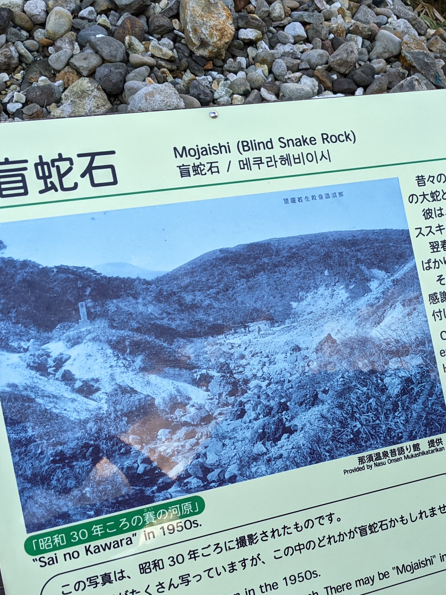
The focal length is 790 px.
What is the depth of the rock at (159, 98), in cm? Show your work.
Edge pixels: (128, 106), (183, 102)
Real span: about 23.8 cm
Span in pixels = sqrt((183 - 128)^2 + (106 - 102)^2) = 55 px
Depth = focal length * real span / span in pixels = 790 * 23.8 / 55 = 341.9 cm
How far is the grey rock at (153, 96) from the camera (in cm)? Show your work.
Edge pixels: (128, 106), (183, 102)
Real span: about 23.7 cm
Span in pixels = sqrt((183 - 128)^2 + (106 - 102)^2) = 55 px
Depth = focal length * real span / span in pixels = 790 * 23.7 / 55 = 340.4 cm
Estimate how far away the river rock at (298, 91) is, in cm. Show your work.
Edge pixels: (279, 92), (312, 92)
Real span: about 14.1 cm
Span in pixels = 312 - 279 = 33 px
Depth = focal length * real span / span in pixels = 790 * 14.1 / 33 = 337.5 cm
